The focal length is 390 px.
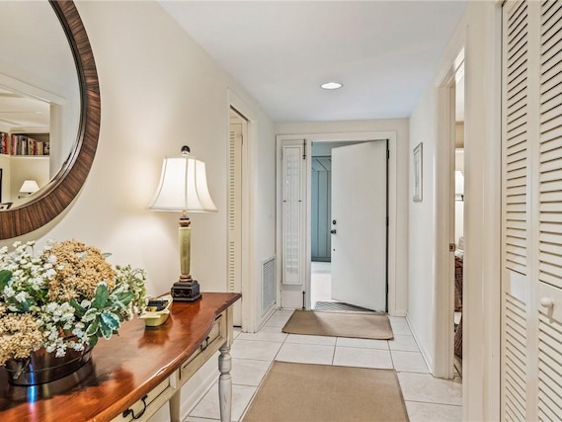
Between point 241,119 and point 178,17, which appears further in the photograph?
point 241,119

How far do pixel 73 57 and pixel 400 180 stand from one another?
380 centimetres

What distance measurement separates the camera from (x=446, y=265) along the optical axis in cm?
278

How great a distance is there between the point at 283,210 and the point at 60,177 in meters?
3.53

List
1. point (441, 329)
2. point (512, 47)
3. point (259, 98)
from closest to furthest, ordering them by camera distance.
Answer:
1. point (512, 47)
2. point (441, 329)
3. point (259, 98)

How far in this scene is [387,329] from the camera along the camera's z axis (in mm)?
3989

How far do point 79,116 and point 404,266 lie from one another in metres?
3.93

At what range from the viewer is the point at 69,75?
55.3 inches

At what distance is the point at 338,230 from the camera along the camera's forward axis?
5091 millimetres

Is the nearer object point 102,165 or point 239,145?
point 102,165

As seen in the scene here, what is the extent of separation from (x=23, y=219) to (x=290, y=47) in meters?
1.94

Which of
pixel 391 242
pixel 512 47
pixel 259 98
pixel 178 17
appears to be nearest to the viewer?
pixel 512 47

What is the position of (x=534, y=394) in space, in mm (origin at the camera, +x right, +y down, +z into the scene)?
(830, 601, 1285)

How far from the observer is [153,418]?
6.30ft

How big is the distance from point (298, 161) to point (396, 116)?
1232 millimetres

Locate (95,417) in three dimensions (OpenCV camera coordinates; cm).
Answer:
(-38, 43, 80)

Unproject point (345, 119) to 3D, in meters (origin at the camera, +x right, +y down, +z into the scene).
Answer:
(0.75, -1.07, 4.57)

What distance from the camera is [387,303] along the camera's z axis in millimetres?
4636

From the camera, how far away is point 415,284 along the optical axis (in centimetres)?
384

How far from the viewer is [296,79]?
10.4ft

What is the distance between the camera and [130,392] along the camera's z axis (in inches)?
35.9

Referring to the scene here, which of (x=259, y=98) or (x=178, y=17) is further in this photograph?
(x=259, y=98)

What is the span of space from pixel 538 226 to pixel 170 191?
1.46 m
